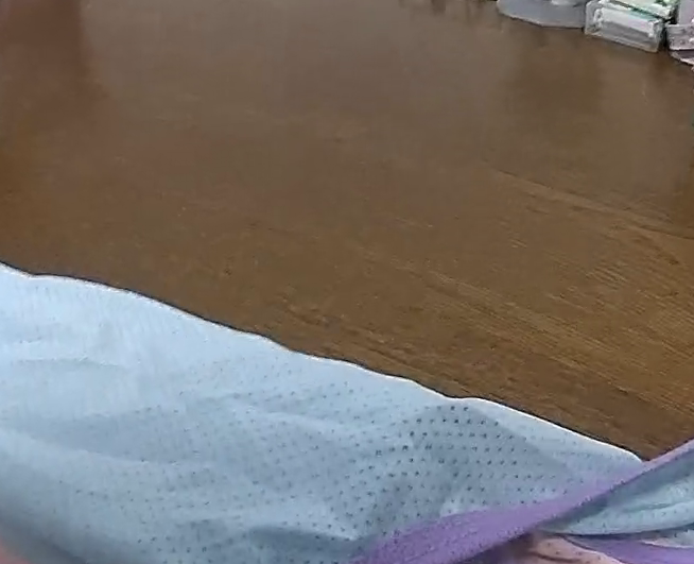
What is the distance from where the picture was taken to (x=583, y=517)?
186 mm

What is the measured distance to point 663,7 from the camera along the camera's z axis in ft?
1.74

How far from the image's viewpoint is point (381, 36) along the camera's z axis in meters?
0.53

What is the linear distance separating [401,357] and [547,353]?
4.9 cm

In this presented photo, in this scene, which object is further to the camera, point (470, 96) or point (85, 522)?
point (470, 96)

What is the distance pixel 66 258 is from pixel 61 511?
153mm

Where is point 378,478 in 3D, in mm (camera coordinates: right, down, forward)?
(8, 45, 182)

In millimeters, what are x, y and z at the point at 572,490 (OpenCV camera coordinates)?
(56, 49, 184)

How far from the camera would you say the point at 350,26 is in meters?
0.56

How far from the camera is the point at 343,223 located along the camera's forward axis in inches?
12.72

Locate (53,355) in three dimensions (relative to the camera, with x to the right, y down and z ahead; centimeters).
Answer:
(-8.7, 2.0, 22.5)

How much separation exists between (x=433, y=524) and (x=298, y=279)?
13.1 centimetres

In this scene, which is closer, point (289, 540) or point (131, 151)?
point (289, 540)

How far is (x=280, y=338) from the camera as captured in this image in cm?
26.2

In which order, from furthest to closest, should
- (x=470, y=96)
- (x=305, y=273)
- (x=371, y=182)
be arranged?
(x=470, y=96), (x=371, y=182), (x=305, y=273)

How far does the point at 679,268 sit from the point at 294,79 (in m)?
0.26

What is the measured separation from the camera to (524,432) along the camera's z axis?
191mm

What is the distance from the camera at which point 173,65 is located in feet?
1.63

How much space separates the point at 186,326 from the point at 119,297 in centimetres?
3.0

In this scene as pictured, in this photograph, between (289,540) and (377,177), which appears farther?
(377,177)

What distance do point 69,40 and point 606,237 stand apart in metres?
0.43

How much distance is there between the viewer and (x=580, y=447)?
19.2 centimetres

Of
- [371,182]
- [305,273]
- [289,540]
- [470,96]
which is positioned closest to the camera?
[289,540]
